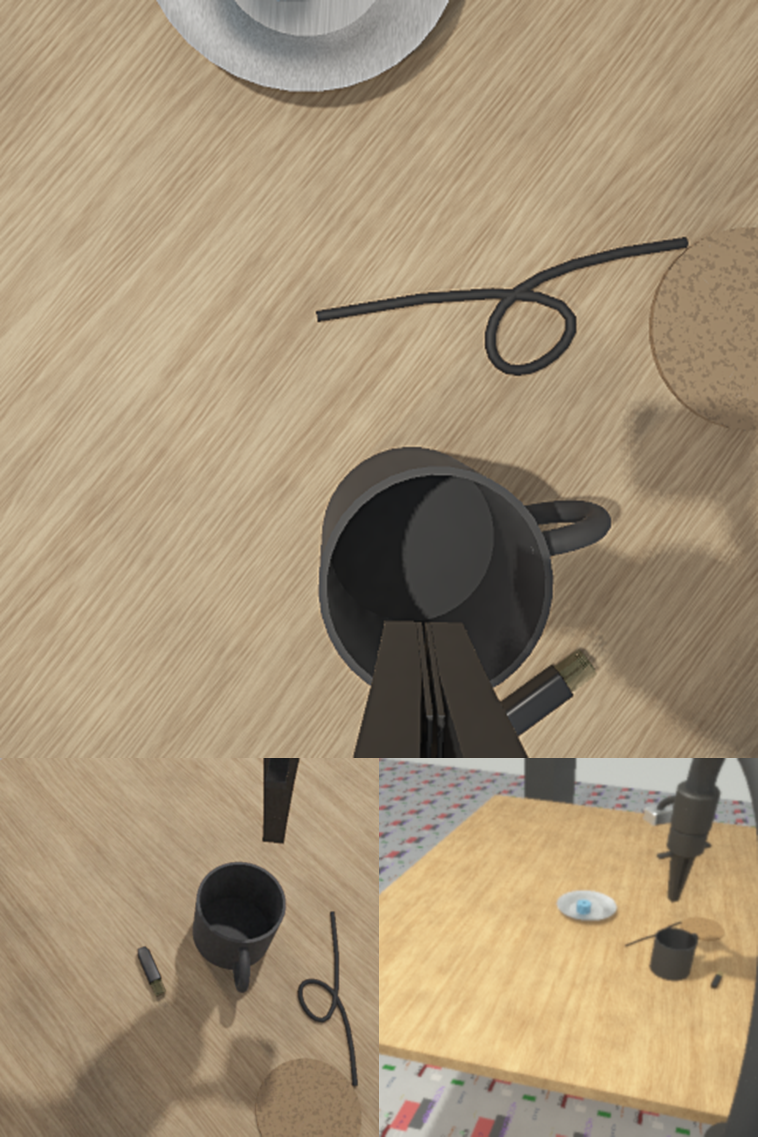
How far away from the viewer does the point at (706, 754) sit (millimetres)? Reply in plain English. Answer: 309mm, roughly.
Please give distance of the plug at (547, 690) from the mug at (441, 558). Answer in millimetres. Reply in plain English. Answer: Best guess: 78mm.
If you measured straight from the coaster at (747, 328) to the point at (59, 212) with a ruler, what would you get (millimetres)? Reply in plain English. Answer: Approximately 338mm.
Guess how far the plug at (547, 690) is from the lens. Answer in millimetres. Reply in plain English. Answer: About 291mm.
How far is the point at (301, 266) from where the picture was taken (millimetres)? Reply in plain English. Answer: It's roughly 297mm from the lens.
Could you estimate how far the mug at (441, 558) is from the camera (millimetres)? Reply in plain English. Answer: 296mm.
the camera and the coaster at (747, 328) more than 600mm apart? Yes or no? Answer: No.
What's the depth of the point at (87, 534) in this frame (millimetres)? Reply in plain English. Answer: The camera is 288mm from the point at (87, 534).
